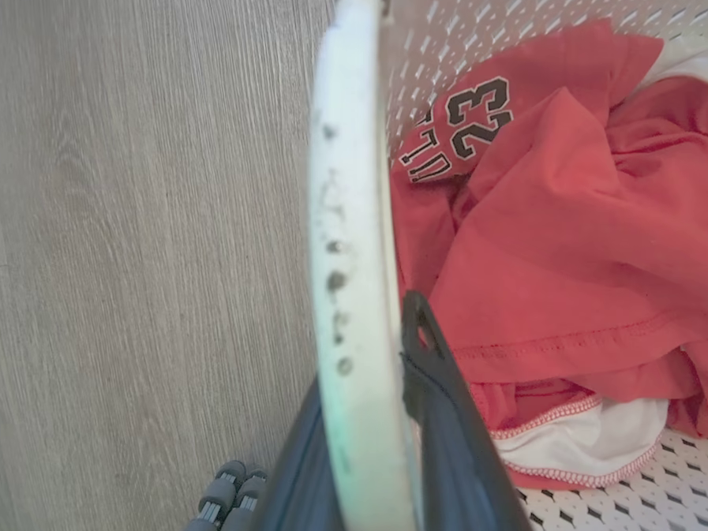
Prompt: Which of the point at column 582, row 369 or the point at column 70, row 261 is the shorter distance from the camera?
Response: the point at column 582, row 369

Prompt: What distance is the point at column 669, row 210 from the camera at? Roughly is fine.
Response: 5 inches

Prompt: the depth at the point at column 628, row 20? Roughly is fine.
Response: 6 inches

Prompt: What's the distance from my viewpoint to the point at column 627, row 518? Roughly is fine.
Response: 6 inches

Prompt: The point at column 522, row 249 is how far from the camera? Roughly is fine.
Response: 5 inches

Prompt: camera to the point at column 461, row 244 distance pls
Roughly is fine.
Response: 6 inches

